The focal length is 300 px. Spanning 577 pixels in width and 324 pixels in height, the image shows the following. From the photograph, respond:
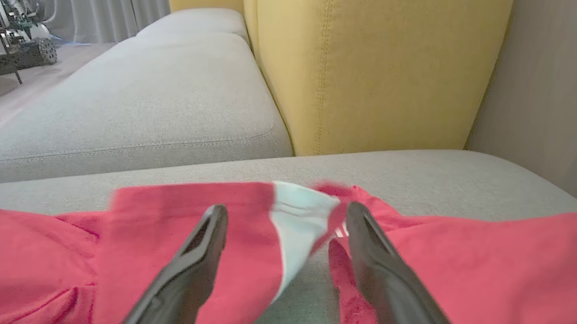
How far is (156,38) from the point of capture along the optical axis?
1.216 metres

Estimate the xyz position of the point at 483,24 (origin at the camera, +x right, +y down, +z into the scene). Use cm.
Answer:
(28.2, -19.8, 45.5)

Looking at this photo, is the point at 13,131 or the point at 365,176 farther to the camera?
the point at 13,131

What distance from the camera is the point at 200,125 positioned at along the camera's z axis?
550 millimetres

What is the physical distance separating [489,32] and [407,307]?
1.731 feet

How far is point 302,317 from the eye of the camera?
7.48 inches

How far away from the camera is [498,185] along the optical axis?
1.179 feet

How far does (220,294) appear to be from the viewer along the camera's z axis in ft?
0.471

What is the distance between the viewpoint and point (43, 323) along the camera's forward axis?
0.138 meters

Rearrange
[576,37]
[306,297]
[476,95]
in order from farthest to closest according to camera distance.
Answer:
[476,95] > [576,37] > [306,297]

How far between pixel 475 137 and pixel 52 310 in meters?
0.640

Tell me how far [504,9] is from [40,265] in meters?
0.599

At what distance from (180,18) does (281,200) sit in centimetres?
213.9

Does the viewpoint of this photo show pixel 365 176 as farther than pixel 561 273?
Yes

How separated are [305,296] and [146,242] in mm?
111

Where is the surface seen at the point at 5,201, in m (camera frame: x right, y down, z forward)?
(-0.301, 0.041, 0.306)

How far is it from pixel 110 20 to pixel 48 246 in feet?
12.487

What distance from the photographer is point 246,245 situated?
0.156 m

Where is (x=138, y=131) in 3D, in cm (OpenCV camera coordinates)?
(-26.0, -5.3, 52.6)

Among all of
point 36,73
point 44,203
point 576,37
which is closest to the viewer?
point 44,203

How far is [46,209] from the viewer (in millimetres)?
289

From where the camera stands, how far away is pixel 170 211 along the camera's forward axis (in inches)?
6.22

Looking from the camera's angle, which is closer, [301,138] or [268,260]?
[268,260]
